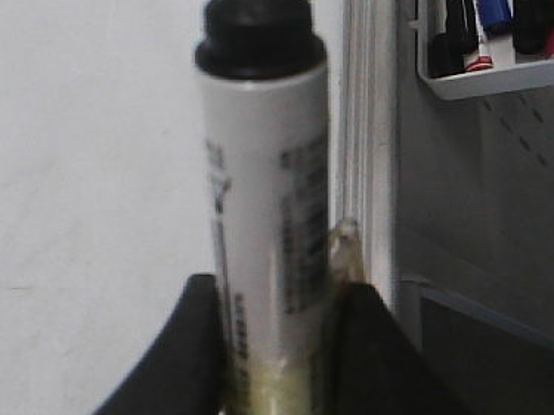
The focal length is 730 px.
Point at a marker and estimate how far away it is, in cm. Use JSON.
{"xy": [259, 55], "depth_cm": 7.9}
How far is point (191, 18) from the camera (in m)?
0.240
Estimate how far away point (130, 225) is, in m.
0.212
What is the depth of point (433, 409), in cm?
7.8
